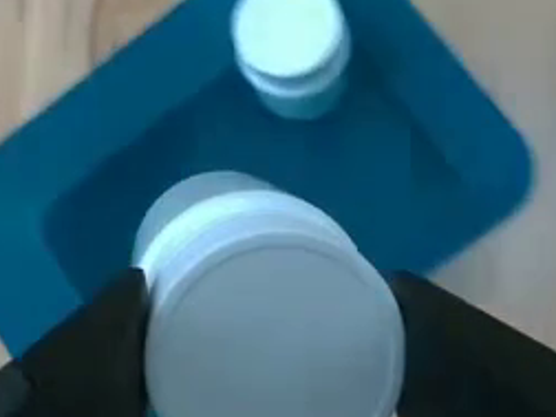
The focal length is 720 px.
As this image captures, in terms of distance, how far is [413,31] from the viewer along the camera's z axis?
246 millimetres

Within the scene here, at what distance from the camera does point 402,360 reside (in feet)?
0.320

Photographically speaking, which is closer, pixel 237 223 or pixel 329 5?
pixel 237 223

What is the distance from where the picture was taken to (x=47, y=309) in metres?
0.287

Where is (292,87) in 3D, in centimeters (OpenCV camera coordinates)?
(0.4, -4.3, 25.0)

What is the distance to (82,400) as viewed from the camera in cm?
6.7

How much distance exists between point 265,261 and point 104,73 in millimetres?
180

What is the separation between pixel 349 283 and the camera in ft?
0.314

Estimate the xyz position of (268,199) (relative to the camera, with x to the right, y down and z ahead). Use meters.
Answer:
(-0.002, -0.001, 0.112)

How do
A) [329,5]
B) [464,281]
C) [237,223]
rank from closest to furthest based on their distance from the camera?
[237,223]
[329,5]
[464,281]

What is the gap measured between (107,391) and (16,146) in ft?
0.667

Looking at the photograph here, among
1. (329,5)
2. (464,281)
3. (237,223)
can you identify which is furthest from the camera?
(464,281)

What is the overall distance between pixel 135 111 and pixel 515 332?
0.806 feet

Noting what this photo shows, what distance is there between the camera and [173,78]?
0.294 meters

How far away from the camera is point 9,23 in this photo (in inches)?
12.75

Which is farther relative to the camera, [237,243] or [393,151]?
[393,151]

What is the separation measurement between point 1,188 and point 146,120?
0.074m

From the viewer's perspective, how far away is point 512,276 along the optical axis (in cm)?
29.9

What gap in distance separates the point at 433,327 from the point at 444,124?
0.224 metres

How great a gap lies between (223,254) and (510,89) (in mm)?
239

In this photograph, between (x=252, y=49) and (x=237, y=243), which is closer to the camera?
(x=237, y=243)

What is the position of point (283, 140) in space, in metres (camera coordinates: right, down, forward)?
(0.002, -0.030, 0.310)

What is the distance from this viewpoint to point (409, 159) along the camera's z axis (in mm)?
305
